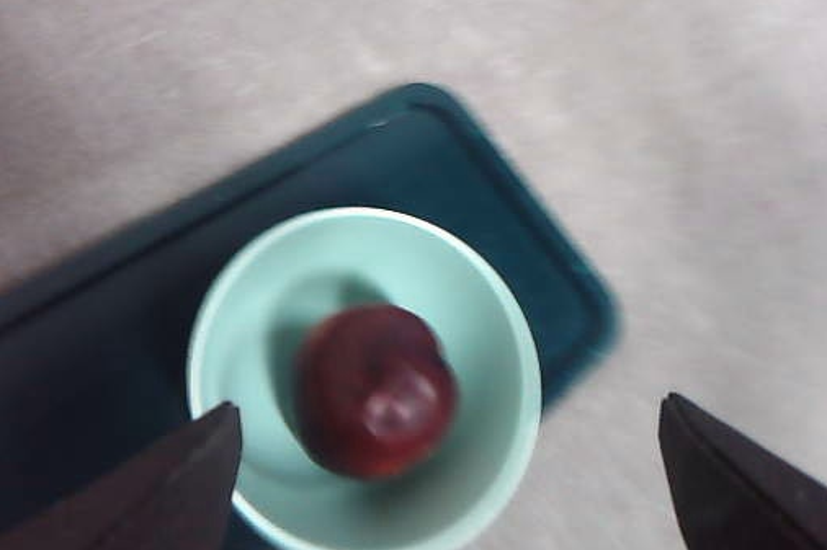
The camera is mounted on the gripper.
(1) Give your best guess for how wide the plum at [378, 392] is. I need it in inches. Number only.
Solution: 2.2
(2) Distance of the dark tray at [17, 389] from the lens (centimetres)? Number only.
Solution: 26.5
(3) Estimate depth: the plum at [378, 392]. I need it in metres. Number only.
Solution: 0.255
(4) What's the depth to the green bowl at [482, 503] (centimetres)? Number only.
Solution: 25.9
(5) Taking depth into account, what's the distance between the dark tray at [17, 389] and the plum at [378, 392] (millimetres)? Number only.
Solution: 129
